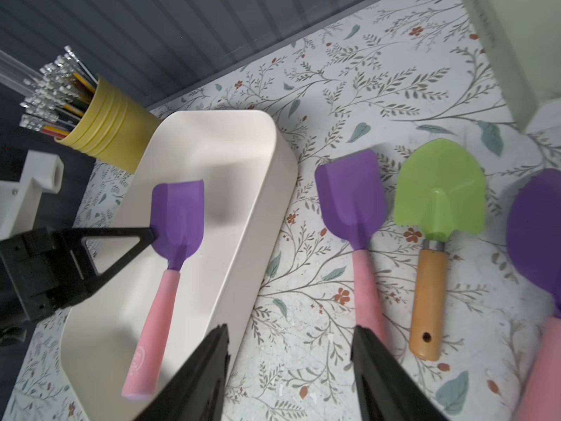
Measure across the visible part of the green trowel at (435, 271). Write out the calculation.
Real span ~ 19.1 cm
Edges: (430, 360), (444, 139)
Span in the image = sqrt((444 - 430)**2 + (360 - 139)**2) = 221 px
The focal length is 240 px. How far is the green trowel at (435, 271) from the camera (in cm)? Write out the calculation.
Distance from the camera = focal length * real span / span in the image = 240 * 19.1 / 221 = 20.7 cm
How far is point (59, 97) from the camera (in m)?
0.323
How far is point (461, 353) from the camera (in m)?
0.189
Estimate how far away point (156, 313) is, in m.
0.223
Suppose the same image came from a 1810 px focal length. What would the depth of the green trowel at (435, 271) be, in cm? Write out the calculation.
Distance from the camera = focal length * real span / span in the image = 1810 * 19.1 / 221 = 156.4 cm
